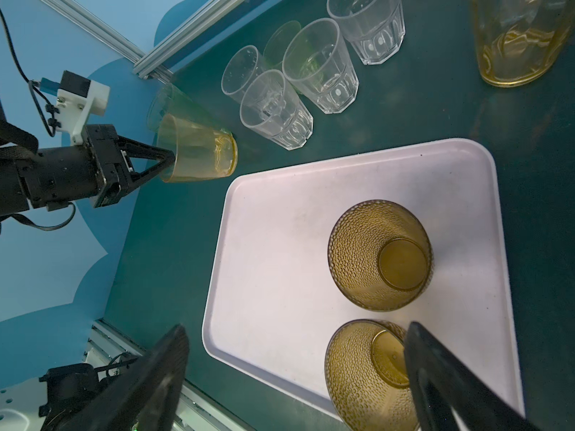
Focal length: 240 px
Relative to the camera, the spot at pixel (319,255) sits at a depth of 32.0 centimeters.
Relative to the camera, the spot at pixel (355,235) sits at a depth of 21.3 centimeters.
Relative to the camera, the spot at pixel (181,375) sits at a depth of 9.8 centimeters.
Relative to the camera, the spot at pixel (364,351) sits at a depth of 24.5 centimeters.
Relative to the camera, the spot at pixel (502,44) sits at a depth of 20.5 centimeters.
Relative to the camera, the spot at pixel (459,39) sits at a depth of 28.0 centimeters.
